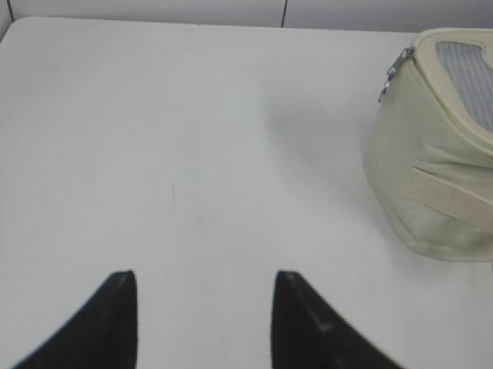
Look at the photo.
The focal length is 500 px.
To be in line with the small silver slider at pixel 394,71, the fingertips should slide 17.2 centimeters right.
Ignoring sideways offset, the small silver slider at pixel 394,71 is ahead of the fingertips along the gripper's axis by 34.3 centimeters.
